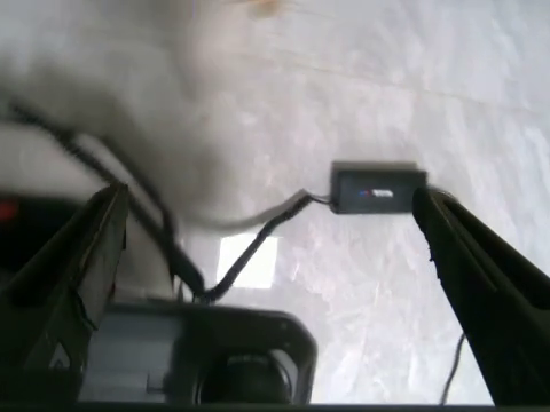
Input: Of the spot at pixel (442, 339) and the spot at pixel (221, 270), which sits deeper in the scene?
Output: spot at pixel (442, 339)
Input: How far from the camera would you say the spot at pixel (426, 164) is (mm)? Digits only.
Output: 871
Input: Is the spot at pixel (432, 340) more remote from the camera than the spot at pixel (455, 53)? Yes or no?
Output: Yes.
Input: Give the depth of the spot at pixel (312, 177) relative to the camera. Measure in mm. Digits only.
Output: 825
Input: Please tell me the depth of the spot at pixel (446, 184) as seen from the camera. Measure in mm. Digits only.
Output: 894
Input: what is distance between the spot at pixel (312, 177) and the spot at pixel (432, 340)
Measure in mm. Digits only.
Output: 526
